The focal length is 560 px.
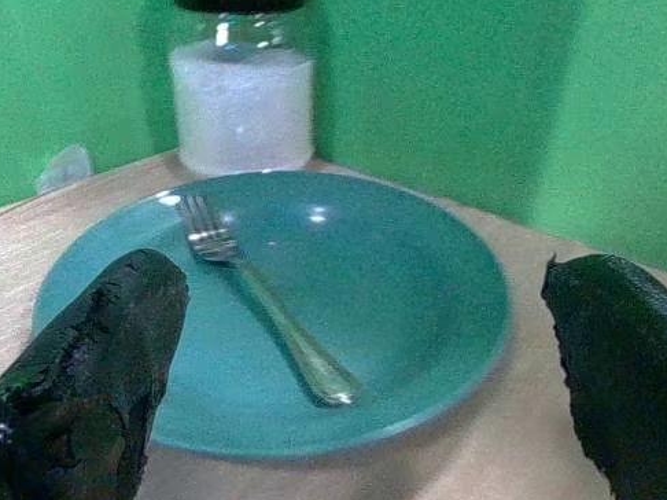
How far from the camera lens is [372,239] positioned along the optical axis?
325mm

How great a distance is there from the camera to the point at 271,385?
0.233m

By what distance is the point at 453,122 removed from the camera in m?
0.387

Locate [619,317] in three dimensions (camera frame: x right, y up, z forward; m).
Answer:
(0.040, -0.010, 0.078)

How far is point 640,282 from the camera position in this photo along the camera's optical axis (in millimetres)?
81

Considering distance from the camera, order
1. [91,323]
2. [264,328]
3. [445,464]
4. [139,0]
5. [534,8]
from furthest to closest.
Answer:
[139,0] → [534,8] → [264,328] → [445,464] → [91,323]

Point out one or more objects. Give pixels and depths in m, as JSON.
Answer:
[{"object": "plate", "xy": [302, 309], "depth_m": 0.274}]

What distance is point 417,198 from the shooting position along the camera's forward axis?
33.7 centimetres

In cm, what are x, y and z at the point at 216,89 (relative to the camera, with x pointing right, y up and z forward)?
(-7.9, 10.7, 36.8)

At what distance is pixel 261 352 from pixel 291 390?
2.7 cm

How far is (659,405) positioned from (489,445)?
0.164 metres

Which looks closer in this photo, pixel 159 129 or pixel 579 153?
pixel 579 153

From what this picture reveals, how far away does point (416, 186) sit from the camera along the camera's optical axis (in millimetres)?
426

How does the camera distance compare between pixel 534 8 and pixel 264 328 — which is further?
pixel 534 8

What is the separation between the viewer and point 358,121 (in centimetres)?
43.3

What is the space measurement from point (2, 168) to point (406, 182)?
286 mm

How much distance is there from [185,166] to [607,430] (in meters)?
0.376

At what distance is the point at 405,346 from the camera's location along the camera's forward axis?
0.817 feet
